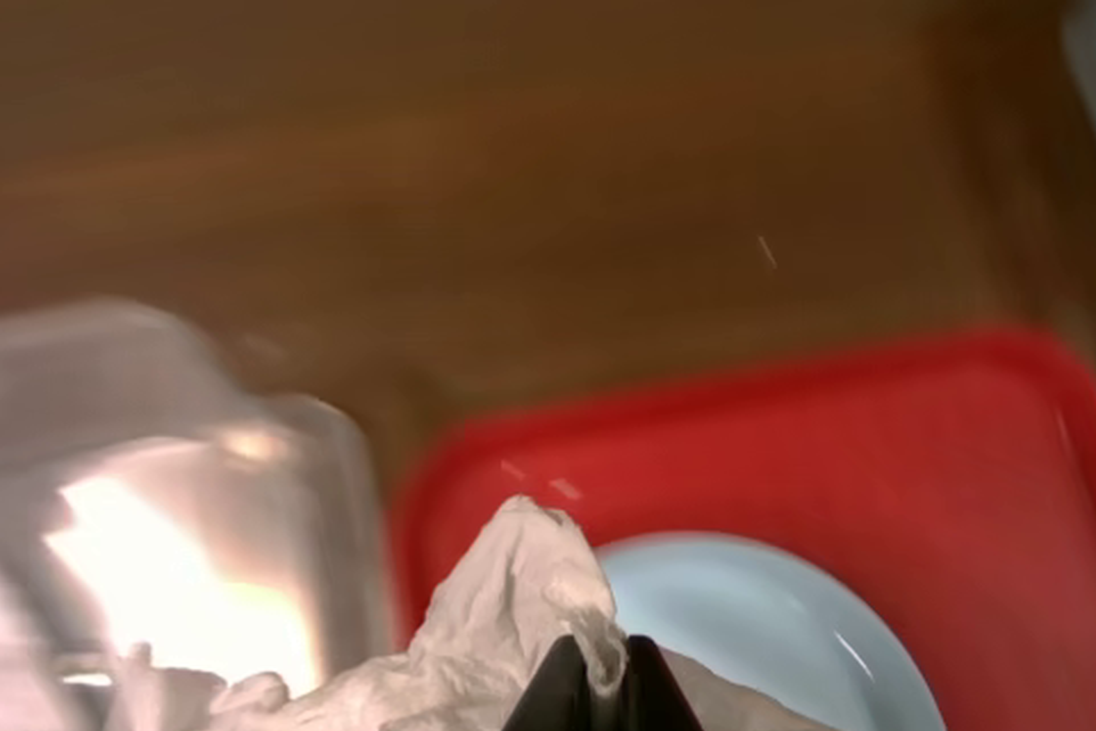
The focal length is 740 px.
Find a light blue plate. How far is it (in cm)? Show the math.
Location: (730, 602)
Opposite edges: (606, 544), (933, 699)
Size in the image = √((933 − 606)² + (699 − 544)²) = 362 px
True size ≈ 12.7 cm
Depth = focal length × true size / size in the image = 740 × 12.7 / 362 = 26.0 cm
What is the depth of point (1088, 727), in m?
0.277
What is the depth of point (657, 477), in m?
0.292
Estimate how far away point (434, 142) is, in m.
0.326
